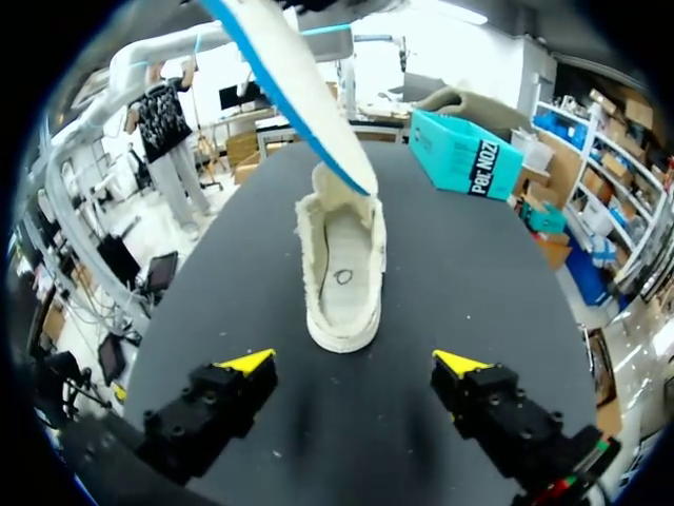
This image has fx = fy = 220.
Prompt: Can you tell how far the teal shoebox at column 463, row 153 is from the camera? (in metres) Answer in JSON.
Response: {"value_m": 0.386}

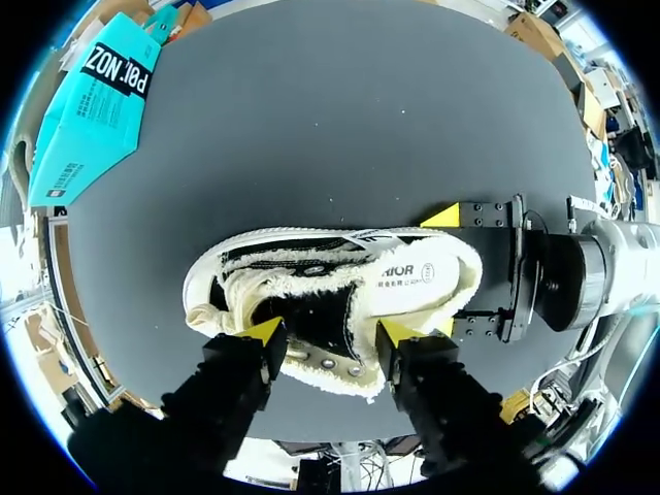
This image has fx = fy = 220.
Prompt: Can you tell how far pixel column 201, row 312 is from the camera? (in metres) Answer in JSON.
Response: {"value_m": 0.130}

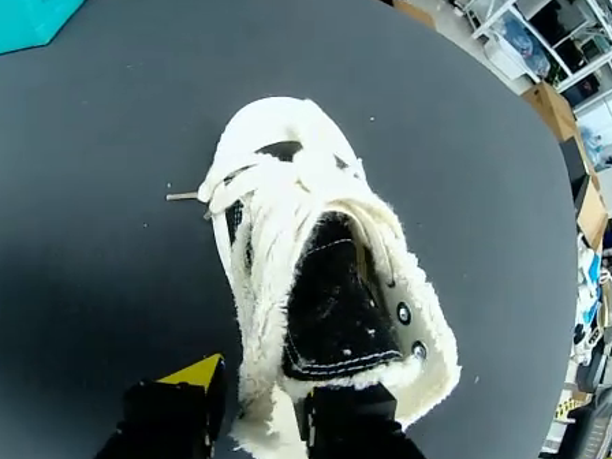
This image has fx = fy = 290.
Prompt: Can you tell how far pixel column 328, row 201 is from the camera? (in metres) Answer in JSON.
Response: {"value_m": 0.107}

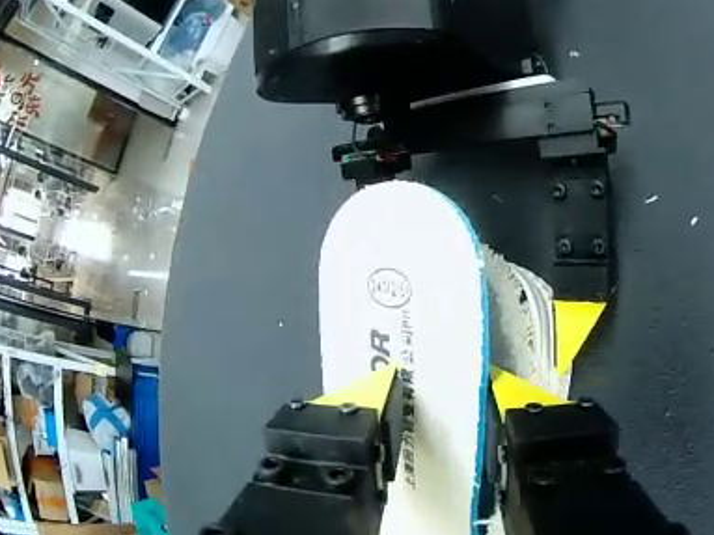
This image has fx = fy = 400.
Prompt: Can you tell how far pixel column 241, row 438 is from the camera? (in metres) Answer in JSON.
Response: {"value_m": 0.298}

